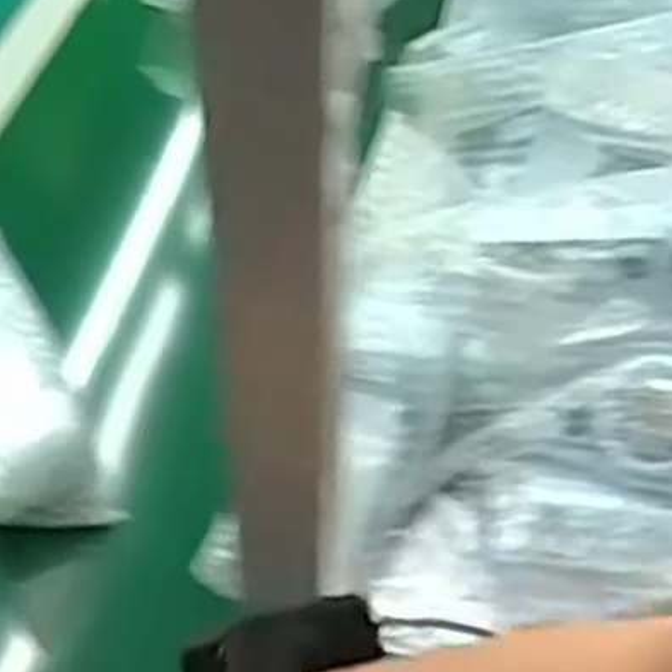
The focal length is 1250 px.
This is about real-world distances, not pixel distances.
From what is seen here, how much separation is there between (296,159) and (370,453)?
0.275 meters

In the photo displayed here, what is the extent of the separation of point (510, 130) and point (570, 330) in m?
0.209

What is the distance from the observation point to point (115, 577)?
26.86 inches

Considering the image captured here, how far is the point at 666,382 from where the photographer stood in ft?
1.973

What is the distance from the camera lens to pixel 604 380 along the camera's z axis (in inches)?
24.03

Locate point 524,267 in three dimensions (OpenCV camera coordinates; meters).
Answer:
(0.095, -0.035, 0.640)

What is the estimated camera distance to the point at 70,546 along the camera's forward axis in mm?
686

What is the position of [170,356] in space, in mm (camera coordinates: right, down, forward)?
(-84, 10, 626)

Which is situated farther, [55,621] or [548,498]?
[55,621]

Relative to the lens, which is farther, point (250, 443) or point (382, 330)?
point (382, 330)

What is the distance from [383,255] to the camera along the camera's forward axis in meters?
0.714

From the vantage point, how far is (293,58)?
33.0 cm

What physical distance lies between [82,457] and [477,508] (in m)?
0.207

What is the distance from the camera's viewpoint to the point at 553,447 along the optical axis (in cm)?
61.8

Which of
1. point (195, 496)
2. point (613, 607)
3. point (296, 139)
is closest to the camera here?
point (296, 139)

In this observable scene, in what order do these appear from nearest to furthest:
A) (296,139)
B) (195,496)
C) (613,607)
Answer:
(296,139)
(613,607)
(195,496)

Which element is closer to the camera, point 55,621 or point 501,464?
point 501,464

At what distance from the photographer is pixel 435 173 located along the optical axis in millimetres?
757

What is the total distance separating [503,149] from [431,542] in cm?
28.2

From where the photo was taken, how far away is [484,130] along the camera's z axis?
80.2cm

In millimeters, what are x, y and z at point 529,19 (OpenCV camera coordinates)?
(134, -221, 871)

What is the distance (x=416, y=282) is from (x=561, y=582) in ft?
0.521
